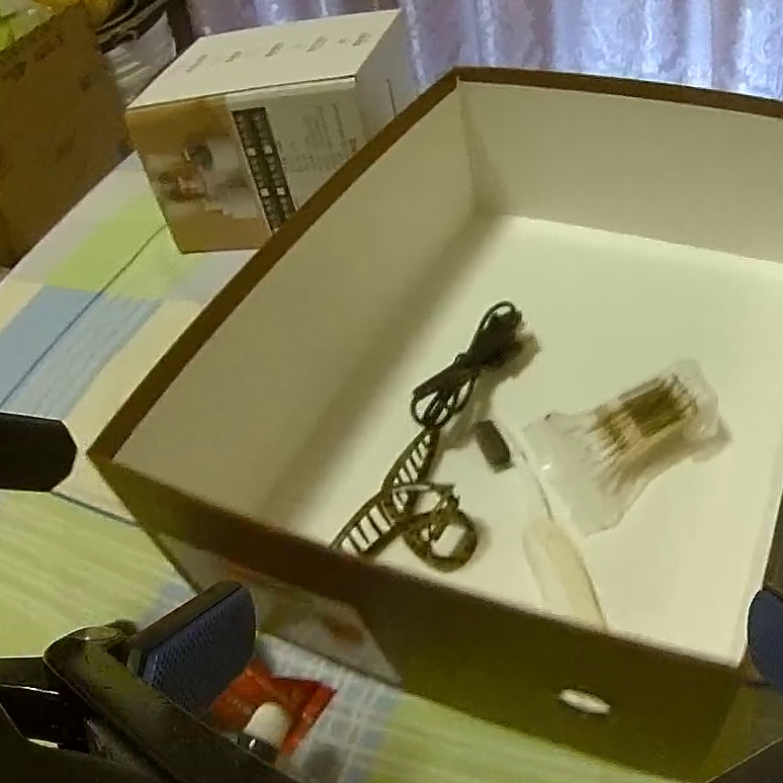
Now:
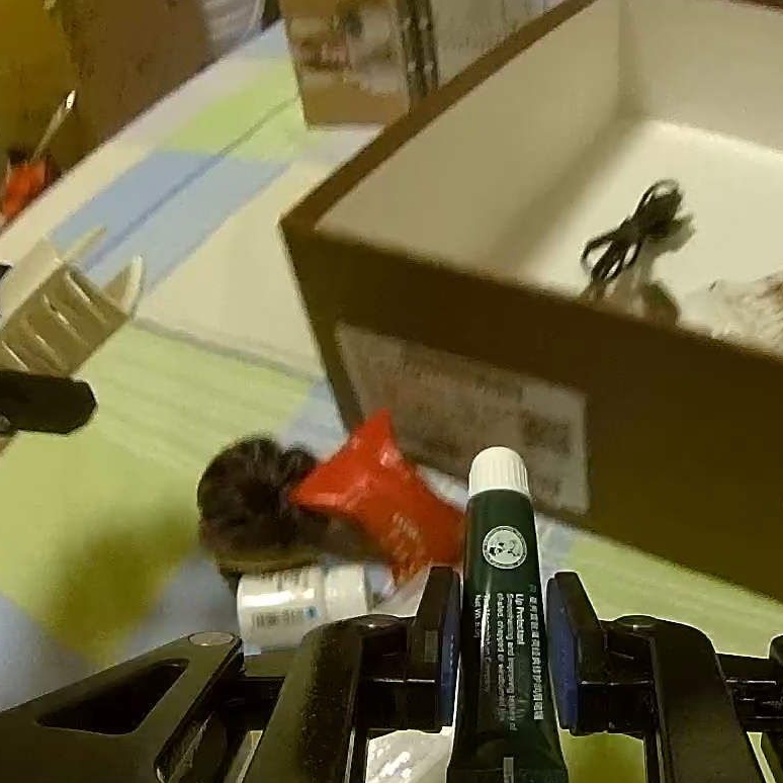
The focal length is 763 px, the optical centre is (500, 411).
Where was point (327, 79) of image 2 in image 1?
[190, 208]
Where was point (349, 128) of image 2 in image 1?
[218, 256]
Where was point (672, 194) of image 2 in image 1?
[511, 314]
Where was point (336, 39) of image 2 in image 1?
[190, 171]
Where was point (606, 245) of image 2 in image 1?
[433, 393]
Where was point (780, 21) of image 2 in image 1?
[628, 105]
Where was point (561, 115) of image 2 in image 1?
[402, 240]
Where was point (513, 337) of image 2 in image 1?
[285, 563]
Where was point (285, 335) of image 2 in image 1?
hidden
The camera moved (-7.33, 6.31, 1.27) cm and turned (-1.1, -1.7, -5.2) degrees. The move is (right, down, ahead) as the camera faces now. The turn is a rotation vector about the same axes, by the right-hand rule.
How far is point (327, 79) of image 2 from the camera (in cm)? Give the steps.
Match in image 1: (190, 208)
Lens distortion: too large to triangulate
Depth ≈ 51.2 cm
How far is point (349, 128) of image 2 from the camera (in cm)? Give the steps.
Match in image 1: (218, 256)
Lens distortion: too large to triangulate
Depth ≈ 53.9 cm
